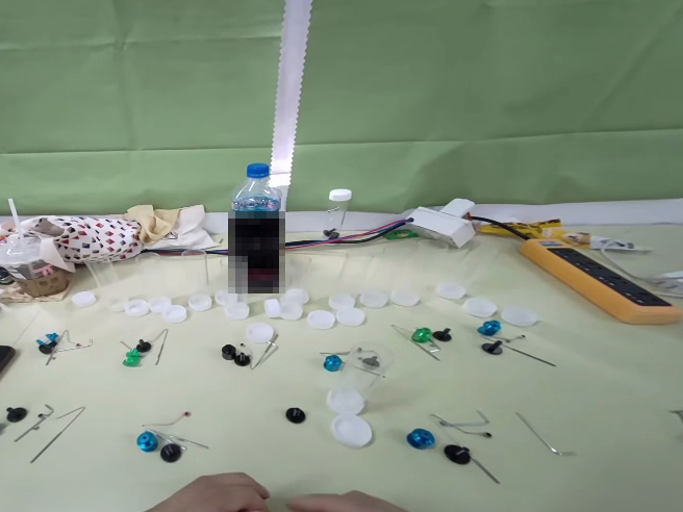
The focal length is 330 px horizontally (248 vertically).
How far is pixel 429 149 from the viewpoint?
0.651 metres

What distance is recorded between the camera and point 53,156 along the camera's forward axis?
47.5 cm

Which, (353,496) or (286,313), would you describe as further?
(286,313)

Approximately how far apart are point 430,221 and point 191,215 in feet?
1.414

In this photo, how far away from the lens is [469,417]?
401 millimetres

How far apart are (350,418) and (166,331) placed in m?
0.253

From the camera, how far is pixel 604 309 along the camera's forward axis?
0.624 metres

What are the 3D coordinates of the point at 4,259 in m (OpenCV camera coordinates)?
(-0.455, 0.001, 0.334)

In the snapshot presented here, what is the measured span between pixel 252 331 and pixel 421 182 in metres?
0.466

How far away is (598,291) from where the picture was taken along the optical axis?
64.3 centimetres

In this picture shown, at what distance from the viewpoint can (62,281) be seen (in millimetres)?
413

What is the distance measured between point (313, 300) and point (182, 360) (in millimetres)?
221

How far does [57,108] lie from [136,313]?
465mm

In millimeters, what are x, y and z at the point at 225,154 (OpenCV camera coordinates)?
(-197, -243, 579)

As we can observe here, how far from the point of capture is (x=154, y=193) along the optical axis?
1.831ft

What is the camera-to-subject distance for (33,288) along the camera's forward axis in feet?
1.240

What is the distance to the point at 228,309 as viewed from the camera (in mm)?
457

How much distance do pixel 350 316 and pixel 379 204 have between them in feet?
1.040

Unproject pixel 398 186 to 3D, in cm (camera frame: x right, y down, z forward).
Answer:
(8.9, -16.0, 68.6)
